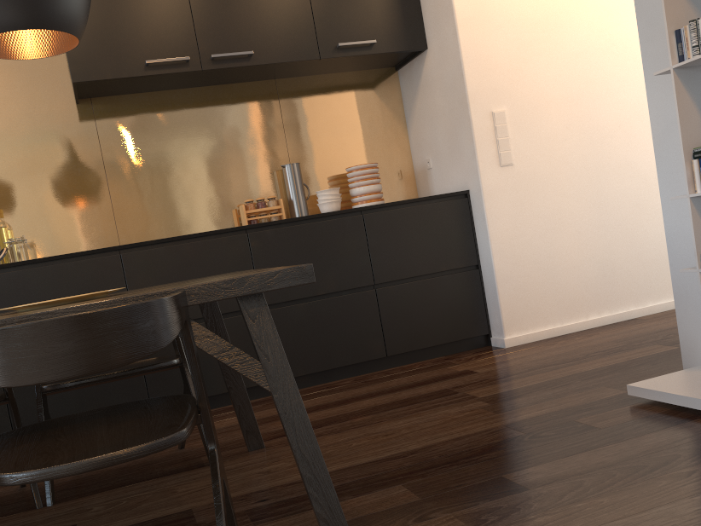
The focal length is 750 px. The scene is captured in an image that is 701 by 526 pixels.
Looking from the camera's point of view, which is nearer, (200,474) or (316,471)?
(316,471)

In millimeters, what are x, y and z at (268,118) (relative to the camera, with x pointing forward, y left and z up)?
(4612, 496, 870)

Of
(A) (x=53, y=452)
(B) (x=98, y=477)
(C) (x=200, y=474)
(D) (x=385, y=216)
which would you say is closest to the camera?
(A) (x=53, y=452)

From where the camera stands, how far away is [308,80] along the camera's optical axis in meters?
4.69

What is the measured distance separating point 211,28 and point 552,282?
2.29 m

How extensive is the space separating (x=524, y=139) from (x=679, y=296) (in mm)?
1618

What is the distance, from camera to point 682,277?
2.77 meters

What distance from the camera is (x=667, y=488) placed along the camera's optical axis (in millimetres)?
1789

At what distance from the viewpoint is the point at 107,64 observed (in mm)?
3881

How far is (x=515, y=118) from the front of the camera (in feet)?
13.7

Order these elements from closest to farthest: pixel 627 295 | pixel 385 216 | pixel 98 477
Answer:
1. pixel 98 477
2. pixel 385 216
3. pixel 627 295

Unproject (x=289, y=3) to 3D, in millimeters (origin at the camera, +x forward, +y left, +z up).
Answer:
(4178, 330, 1398)

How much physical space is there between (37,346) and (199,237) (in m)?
2.45

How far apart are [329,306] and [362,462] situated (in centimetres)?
160

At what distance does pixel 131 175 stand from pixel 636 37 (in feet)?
9.84

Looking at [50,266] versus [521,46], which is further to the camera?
[521,46]

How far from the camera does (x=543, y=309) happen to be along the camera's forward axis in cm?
419

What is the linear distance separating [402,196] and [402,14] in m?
1.09

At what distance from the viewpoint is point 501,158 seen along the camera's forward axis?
4.12 m

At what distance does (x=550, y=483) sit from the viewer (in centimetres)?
195

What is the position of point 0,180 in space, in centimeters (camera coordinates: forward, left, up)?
(414, 191, 45)

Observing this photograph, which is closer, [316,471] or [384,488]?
[316,471]

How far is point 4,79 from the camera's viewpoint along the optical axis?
4170 mm
